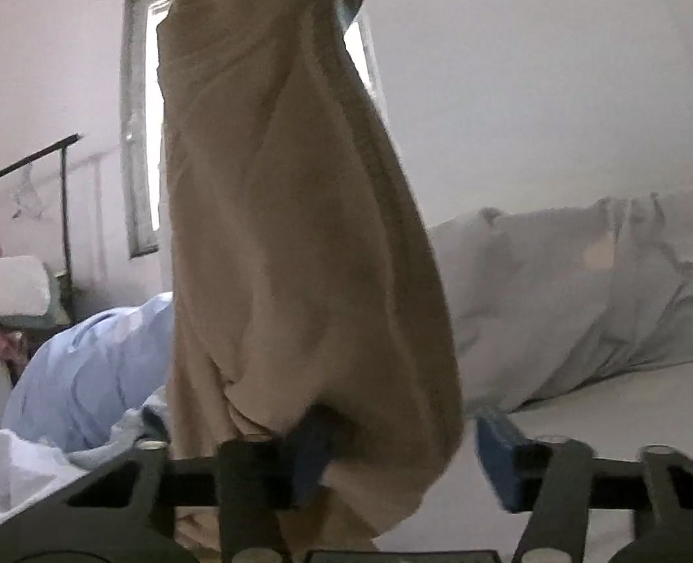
(1) Find the depth of the tan garment at (296, 222). (Unit: centimeters)
Solution: The depth is 13.1 cm.
(2) Is pixel (258, 383) more distant from the camera than 30 cm?
Solution: nope
(3) Based on this photo, what's the distance between pixel (648, 303) and pixel (646, 546)? (Unit: centimeters)
Solution: roughly 79.6 cm
(4) Work out how far pixel (324, 113) is from the camera's viewpoint. (Unit: centimeters)
Solution: Approximately 12.2 cm.
